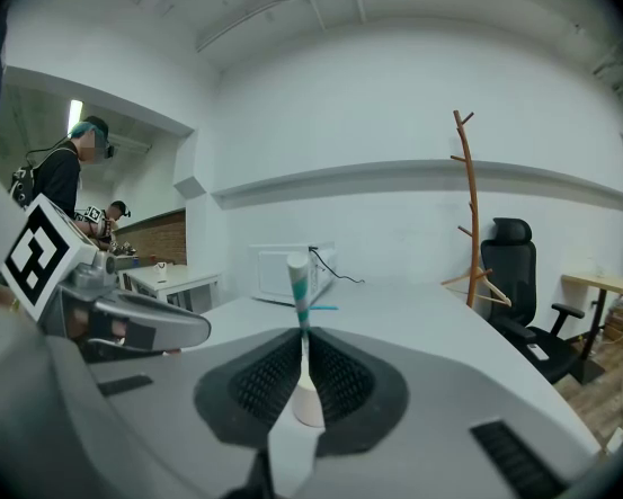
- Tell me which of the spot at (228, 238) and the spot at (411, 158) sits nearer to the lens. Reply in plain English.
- Closer: the spot at (411, 158)
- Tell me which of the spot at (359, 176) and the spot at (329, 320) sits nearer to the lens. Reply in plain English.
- Closer: the spot at (329, 320)
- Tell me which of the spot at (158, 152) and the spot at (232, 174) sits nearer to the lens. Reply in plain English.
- Closer: the spot at (232, 174)
